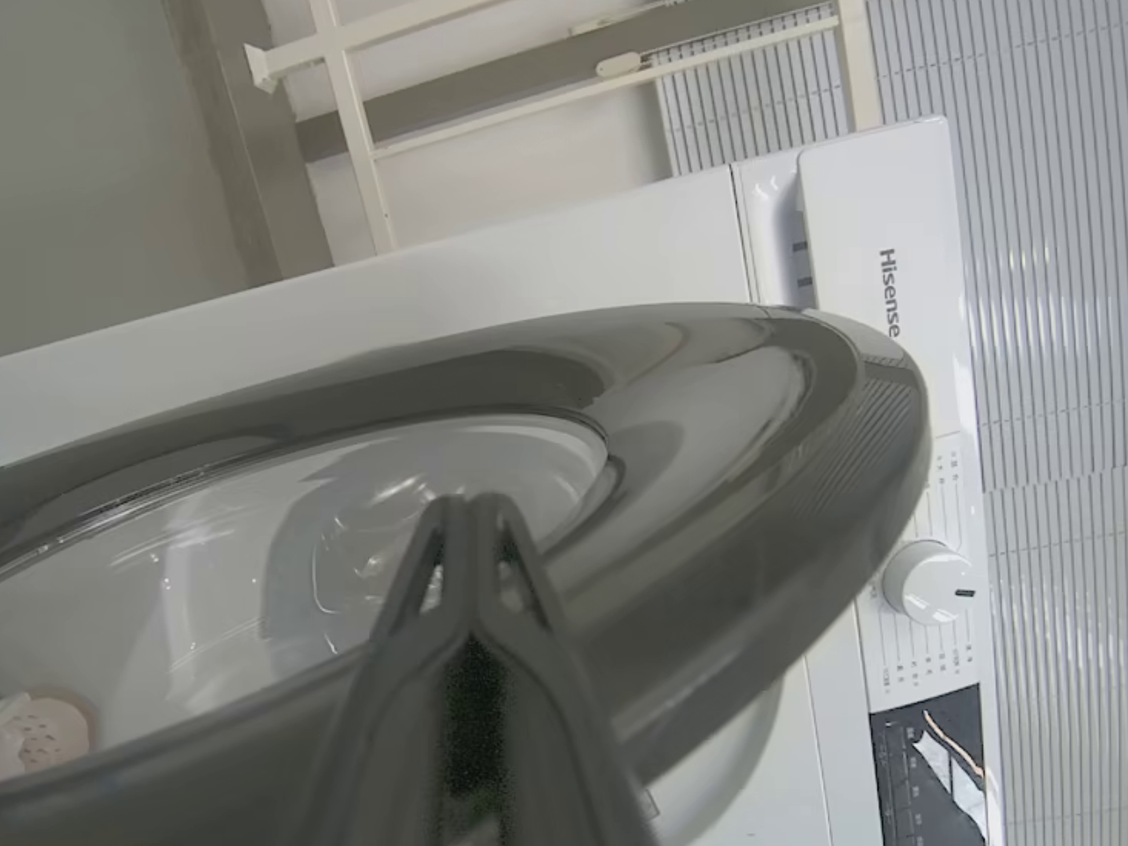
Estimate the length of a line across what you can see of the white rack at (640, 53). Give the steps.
True size ≈ 93.4 cm
Edges: (248, 53), (873, 53)
Apparent size = 873 - 248 = 625 px
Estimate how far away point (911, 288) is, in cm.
45.6
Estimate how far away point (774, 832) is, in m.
0.598
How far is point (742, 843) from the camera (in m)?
0.593
